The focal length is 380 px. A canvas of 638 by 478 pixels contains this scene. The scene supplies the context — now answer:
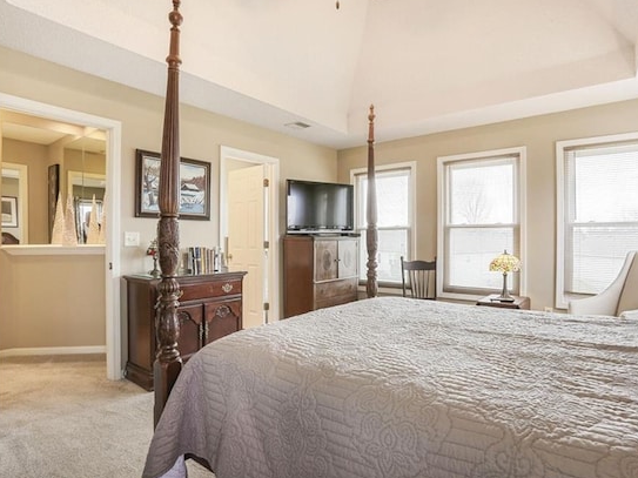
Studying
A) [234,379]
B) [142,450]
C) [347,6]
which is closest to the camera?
[234,379]

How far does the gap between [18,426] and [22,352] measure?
204 centimetres

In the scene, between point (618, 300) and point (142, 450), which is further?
point (618, 300)

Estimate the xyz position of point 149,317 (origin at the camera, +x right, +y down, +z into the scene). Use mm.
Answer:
(-1358, 634, 3129)

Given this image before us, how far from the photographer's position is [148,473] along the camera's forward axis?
142cm

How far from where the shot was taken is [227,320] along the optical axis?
3598 millimetres

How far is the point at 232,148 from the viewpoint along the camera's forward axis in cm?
433

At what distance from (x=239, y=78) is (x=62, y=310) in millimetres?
3114

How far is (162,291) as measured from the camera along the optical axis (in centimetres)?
170

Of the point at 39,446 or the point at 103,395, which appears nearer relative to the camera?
the point at 39,446

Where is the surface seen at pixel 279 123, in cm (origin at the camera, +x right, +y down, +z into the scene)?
(-47, -136, 451)

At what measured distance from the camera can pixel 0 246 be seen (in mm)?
4119

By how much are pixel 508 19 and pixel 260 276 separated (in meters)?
3.75

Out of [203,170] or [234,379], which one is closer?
[234,379]

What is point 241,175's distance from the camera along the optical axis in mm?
5147

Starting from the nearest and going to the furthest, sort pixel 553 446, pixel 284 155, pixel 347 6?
pixel 553 446 → pixel 347 6 → pixel 284 155

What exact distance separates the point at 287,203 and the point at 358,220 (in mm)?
1302

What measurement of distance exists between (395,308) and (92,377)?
283 centimetres

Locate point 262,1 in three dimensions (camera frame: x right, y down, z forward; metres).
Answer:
(-0.47, -2.01, 3.24)

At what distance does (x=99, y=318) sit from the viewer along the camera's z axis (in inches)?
169

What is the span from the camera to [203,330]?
11.1 ft

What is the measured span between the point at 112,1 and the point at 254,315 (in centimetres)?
350

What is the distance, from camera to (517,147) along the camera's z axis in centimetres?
418
